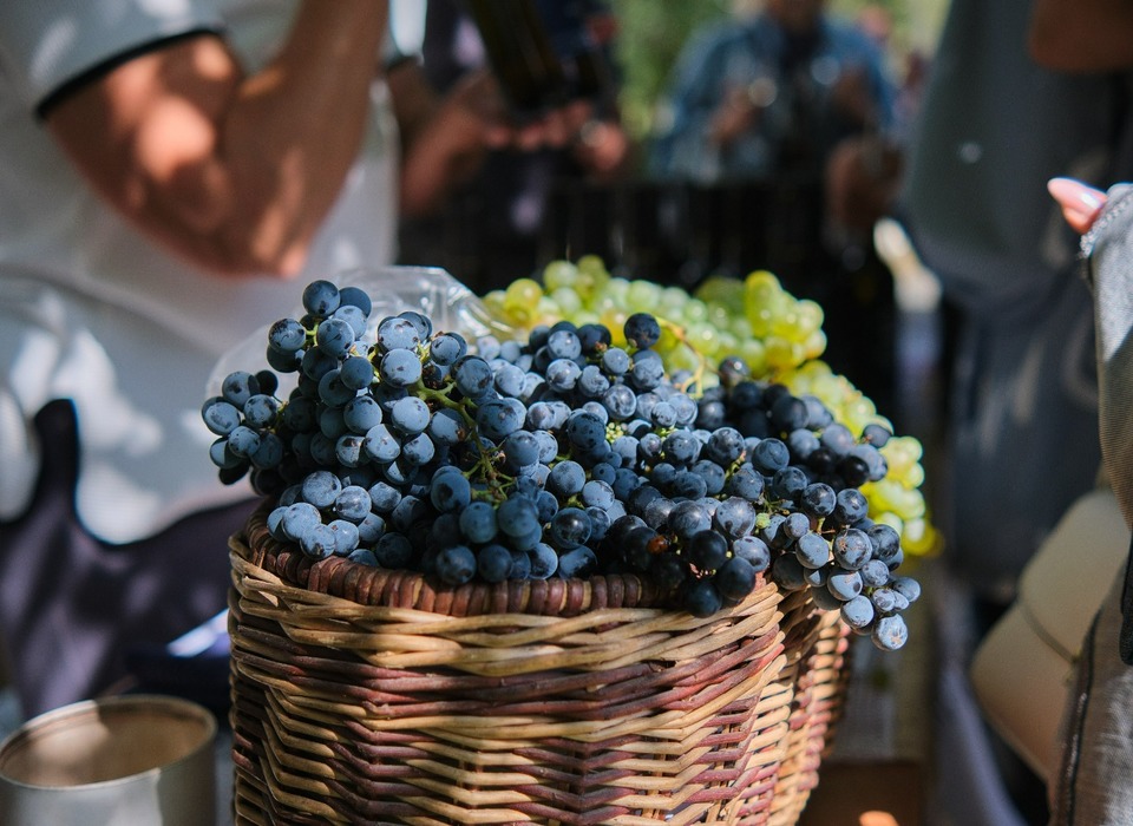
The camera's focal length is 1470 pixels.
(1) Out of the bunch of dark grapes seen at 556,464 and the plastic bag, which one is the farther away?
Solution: the plastic bag
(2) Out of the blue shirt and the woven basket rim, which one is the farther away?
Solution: the blue shirt
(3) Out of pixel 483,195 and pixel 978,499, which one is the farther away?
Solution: pixel 483,195
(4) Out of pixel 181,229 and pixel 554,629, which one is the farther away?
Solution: pixel 181,229
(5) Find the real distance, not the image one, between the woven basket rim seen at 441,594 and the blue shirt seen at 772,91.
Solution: 184 cm
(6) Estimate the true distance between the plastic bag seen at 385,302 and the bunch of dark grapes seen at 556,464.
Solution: 19 cm
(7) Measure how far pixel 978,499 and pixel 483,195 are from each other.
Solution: 80 cm
